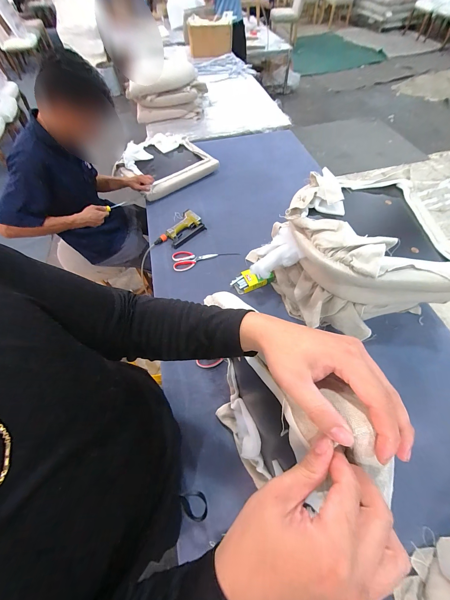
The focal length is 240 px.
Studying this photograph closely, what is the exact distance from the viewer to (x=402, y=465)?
66.1 centimetres

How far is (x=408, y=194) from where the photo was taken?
2.677ft

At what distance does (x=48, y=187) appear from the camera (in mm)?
860

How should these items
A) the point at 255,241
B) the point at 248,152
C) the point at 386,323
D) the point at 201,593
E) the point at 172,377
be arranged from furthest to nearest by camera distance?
the point at 248,152, the point at 255,241, the point at 386,323, the point at 172,377, the point at 201,593

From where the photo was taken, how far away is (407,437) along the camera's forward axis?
0.21 m

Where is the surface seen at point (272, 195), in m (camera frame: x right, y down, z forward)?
(0.259, -0.568, 1.305)

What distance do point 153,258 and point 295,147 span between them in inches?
46.35

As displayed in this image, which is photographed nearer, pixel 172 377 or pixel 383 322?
pixel 172 377

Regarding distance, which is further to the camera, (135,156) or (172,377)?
(135,156)

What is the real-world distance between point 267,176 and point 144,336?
4.371 feet

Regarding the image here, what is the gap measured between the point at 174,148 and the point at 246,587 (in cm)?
177.1

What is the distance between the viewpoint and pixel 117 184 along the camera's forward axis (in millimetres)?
1252

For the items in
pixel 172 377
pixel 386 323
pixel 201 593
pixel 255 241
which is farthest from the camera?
pixel 255 241

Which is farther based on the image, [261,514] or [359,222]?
[359,222]

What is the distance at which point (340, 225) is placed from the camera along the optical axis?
0.65m

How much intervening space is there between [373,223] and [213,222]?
70.6 centimetres

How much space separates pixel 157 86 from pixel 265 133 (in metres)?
0.84

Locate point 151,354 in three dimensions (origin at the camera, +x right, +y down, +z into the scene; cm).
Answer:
(-11.8, 8.8, 38.5)

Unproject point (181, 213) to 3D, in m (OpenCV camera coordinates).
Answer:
(-0.215, -0.423, 1.179)

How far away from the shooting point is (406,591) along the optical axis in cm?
50.7

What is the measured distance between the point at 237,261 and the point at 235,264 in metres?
0.02

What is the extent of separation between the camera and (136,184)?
46.61 inches

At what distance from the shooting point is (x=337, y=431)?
0.20 metres
